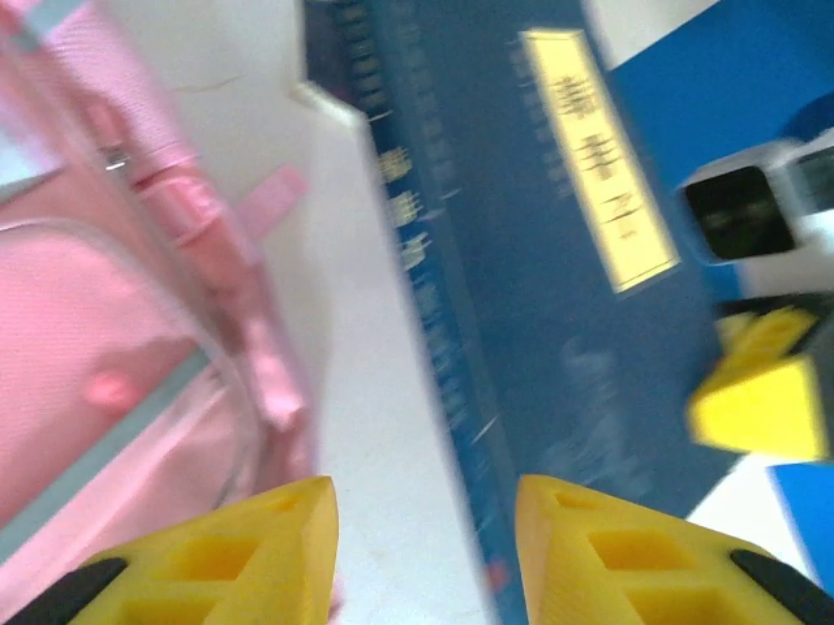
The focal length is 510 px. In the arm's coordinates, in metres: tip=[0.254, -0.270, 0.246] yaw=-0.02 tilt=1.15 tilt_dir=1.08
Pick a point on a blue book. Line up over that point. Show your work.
Blue book: pixel (563, 302)
Where the gripper would land: (76, 557)
Gap right in the picture: about 0.052 m
Gap up in the picture: about 0.061 m
Picture right, in the arm's axes = (cos(yaw), sin(yaw)) = (cos(-0.02), sin(-0.02)) = (1.000, -0.020)
Picture up, in the arm's axes = (-sin(yaw), cos(yaw)) = (0.020, 1.000)
Move = gap right * picture right + gap up * picture up = 0.052 * (1.000, -0.020) + 0.061 * (0.020, 1.000) = (0.053, 0.060) m
Target = tip + move = (0.254, -0.270) + (0.053, 0.060) = (0.307, -0.210) m
Distance to move = sqrt(0.053^2 + 0.060^2) = 0.080 m
Lined up before moving (within 0.02 m)? 0.080 >= 0.02, so no
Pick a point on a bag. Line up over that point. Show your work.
Bag: pixel (151, 393)
Where the gripper would land: (76, 557)
Gap right in the picture: about -0.005 m, after correcting for the viewing angle (in raw pixels, the point is right of the landing spot)
Gap up in the picture: about 0.061 m
Picture right, in the arm's axes = (cos(yaw), sin(yaw)) = (cos(-0.02), sin(-0.02)) = (1.000, -0.020)
Picture up, in the arm's axes = (-sin(yaw), cos(yaw)) = (0.020, 1.000)
Move = gap right * picture right + gap up * picture up = -0.005 * (1.000, -0.020) + 0.061 * (0.020, 1.000) = (-0.004, 0.061) m
Target = tip + move = (0.254, -0.270) + (-0.004, 0.061) = (0.250, -0.209) m
Distance to move = sqrt((-0.004)^2 + 0.061^2) = 0.061 m
Lined up before moving (within 0.02 m)? 0.061 >= 0.02, so no
